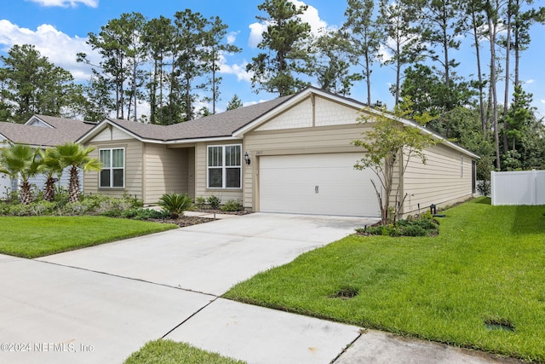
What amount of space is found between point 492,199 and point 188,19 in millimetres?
29338

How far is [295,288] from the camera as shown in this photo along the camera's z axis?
434cm

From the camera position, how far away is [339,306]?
3.73 m

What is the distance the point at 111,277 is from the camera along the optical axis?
16.9 feet

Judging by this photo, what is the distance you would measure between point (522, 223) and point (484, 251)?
407cm

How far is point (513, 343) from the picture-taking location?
9.50 ft

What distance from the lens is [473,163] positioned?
75.5 feet

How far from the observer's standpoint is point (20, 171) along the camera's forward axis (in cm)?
1333

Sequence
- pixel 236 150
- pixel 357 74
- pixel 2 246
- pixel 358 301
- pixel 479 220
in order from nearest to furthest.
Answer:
pixel 358 301
pixel 2 246
pixel 479 220
pixel 236 150
pixel 357 74

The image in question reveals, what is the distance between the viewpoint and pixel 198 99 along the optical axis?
34094 mm

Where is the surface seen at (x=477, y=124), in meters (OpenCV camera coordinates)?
(16.79, -4.75, 28.84)

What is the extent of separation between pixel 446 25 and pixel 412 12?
120 inches

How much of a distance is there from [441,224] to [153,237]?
24.4ft

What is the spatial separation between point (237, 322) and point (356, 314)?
3.94ft

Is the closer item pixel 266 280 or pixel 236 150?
pixel 266 280

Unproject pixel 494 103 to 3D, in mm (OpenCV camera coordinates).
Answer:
(16352, -5775, 25938)

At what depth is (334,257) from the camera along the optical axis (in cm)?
584

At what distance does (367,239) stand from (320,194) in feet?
14.2

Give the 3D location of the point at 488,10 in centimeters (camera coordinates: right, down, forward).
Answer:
(1531, -1214, 2495)

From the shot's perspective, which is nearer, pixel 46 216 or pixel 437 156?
pixel 46 216

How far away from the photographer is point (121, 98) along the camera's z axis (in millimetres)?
33781

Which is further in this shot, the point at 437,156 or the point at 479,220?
the point at 437,156

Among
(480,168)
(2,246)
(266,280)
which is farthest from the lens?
(480,168)
